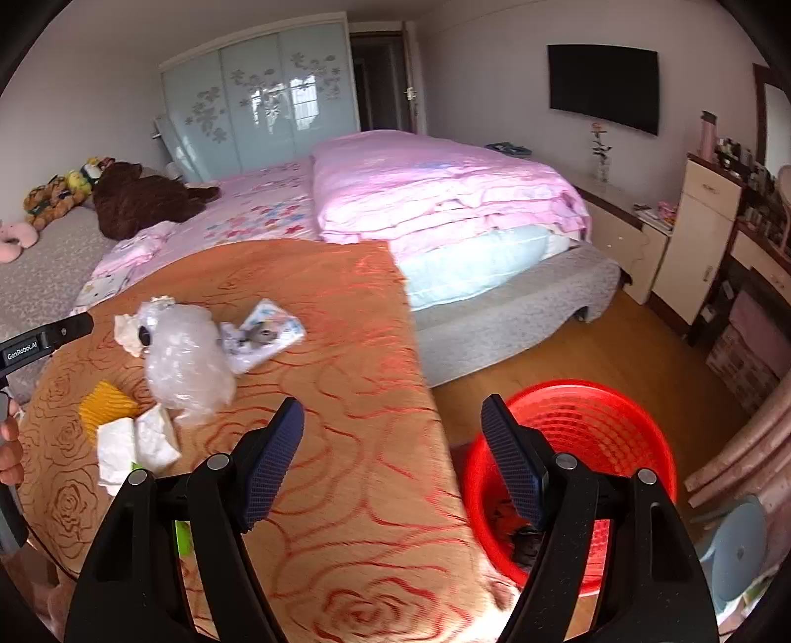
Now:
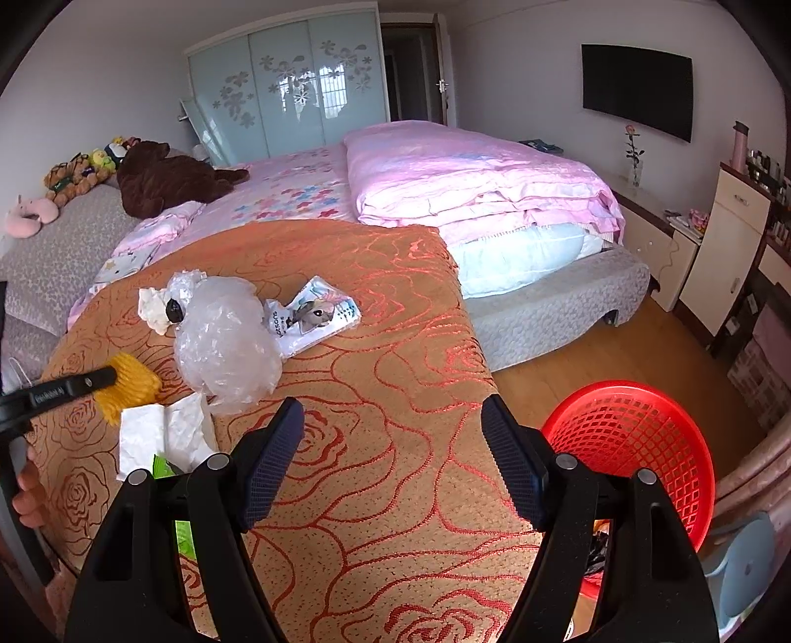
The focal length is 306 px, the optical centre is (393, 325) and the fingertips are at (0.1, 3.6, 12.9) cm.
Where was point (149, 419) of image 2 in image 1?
[121, 430]
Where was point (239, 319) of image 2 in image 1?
[195, 342]
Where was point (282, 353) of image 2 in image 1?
[235, 370]
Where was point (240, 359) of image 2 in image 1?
[197, 377]
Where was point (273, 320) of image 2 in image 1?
[227, 341]
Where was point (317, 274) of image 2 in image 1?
[267, 296]
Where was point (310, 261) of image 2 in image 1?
[266, 283]
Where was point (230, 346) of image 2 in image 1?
[187, 366]
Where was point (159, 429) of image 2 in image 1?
[130, 438]
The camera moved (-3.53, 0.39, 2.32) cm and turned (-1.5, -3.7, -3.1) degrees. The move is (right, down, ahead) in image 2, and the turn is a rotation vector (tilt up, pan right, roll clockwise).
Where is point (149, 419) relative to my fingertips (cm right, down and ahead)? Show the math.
In image 1: (121, 430)
Lens distortion: too large to triangulate
Depth ≈ 15.9 cm
Right of the camera ≈ -17.6 cm
Down from the camera ≈ 6.7 cm
Offset = (right, down, depth) − fingertips = (-17.6, 6.7, 15.9) − (0.1, 3.6, 12.9) = (-17.7, 3.1, 3.0) cm
Would the fingertips close on that exact spot? no
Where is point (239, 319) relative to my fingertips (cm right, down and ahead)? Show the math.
In image 1: (195, 342)
Lens distortion: too large to triangulate
Depth ≈ 17.0 cm
Right of the camera ≈ -9.4 cm
Down from the camera ≈ -0.4 cm
Offset = (right, down, depth) − fingertips = (-9.4, -0.4, 17.0) − (0.1, 3.6, 12.9) = (-9.5, -4.0, 4.1) cm
Would the fingertips close on that exact spot? no
